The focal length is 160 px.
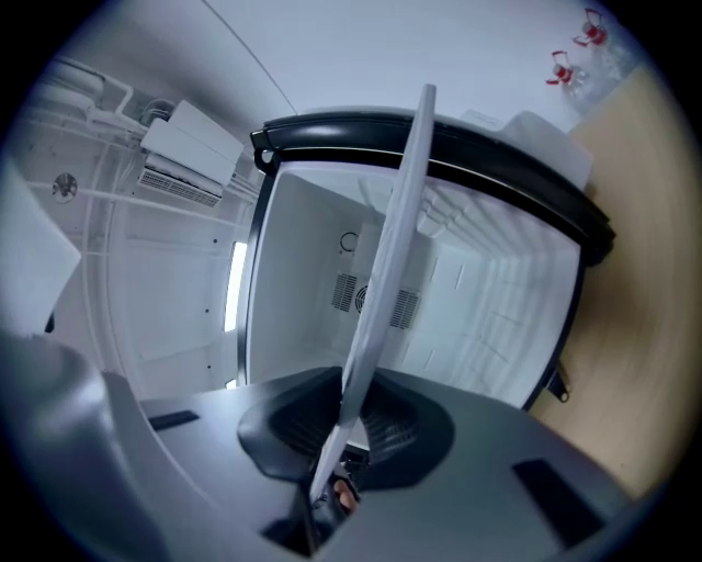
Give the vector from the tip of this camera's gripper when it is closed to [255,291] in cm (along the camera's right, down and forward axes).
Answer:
(-13.0, -4.3, 10.5)

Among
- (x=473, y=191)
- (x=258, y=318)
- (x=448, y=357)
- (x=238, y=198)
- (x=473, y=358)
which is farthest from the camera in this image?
(x=238, y=198)

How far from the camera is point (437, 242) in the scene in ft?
1.09

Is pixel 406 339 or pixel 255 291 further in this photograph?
pixel 406 339

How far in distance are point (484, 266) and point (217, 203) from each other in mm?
2248

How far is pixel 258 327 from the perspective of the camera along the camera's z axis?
23.2cm

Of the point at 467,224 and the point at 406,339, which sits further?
the point at 406,339

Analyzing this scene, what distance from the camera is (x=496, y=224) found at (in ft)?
0.54

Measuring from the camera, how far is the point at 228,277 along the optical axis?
176.9cm

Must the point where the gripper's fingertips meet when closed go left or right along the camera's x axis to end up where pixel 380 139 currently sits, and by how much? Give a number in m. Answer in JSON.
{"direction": "right", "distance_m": 0.033}

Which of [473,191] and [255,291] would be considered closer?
[473,191]

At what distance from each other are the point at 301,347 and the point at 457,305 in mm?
379

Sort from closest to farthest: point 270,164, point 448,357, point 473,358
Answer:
point 270,164
point 473,358
point 448,357

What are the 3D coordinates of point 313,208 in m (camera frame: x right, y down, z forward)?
(-0.068, -0.131, 0.265)

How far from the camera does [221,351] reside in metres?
2.24

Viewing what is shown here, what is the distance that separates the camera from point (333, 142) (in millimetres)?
142

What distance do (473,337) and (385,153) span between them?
0.39 meters

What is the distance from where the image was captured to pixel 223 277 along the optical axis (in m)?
2.21

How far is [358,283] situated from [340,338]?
0.490ft

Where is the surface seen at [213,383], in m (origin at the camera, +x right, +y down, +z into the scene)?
(-2.570, 1.832, 2.222)

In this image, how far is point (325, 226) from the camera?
1.071 ft

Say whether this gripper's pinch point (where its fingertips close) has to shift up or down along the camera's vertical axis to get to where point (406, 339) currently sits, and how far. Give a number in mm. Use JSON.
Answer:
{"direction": "down", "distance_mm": 79}

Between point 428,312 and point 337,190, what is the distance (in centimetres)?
31.0

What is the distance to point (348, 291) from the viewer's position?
0.40 meters

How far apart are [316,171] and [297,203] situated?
0.06 m

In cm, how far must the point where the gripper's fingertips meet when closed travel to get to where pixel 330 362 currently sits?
31.5

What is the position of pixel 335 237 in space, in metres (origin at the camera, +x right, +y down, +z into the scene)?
(-0.042, -0.110, 0.380)
